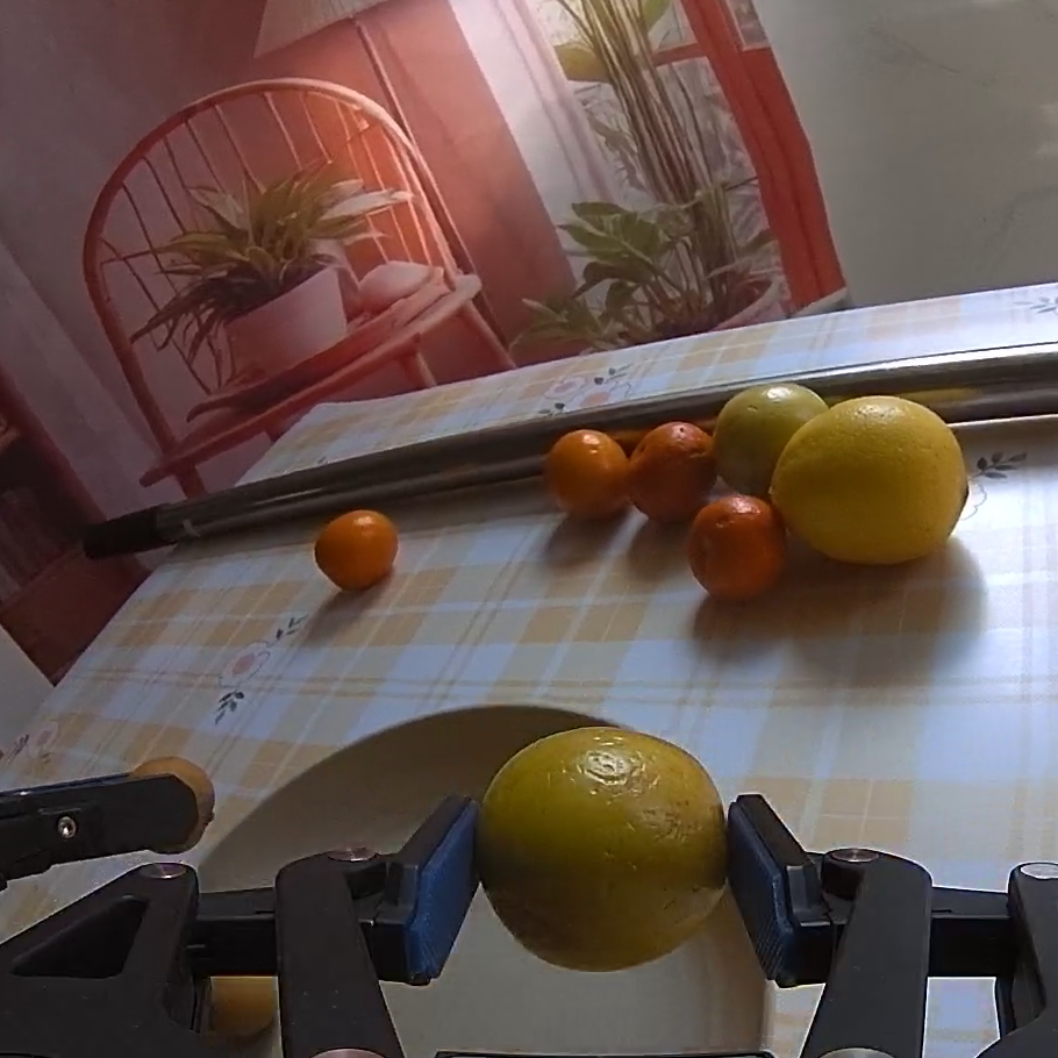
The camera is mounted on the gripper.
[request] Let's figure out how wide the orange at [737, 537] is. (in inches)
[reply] around 1.3 inches
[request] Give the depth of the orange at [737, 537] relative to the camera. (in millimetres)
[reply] around 282 millimetres
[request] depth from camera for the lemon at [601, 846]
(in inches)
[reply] around 5.0 inches
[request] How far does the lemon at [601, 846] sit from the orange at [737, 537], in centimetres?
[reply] around 17.3 centimetres
